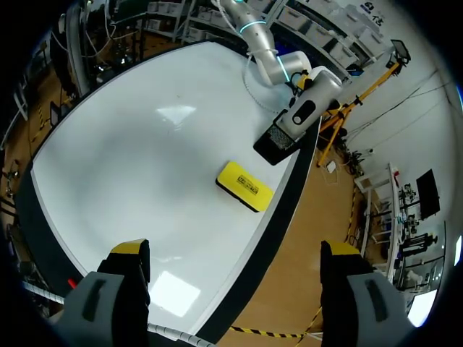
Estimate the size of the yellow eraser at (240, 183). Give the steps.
Real size ~ 10.9 cm
Opposite edges: (222, 170), (268, 205)
Size in the image = sqrt((268 - 222)**2 + (205 - 170)**2) = 58 px
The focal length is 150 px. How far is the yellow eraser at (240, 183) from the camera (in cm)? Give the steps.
Depth = focal length * real size / size in the image = 150 * 10.9 / 58 = 28.2 cm
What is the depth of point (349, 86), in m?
1.30
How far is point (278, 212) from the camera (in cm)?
32.2
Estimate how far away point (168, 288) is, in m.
0.19
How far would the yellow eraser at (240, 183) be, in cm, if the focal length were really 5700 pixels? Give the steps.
Depth = focal length * real size / size in the image = 5700 * 10.9 / 58 = 1071.2 cm
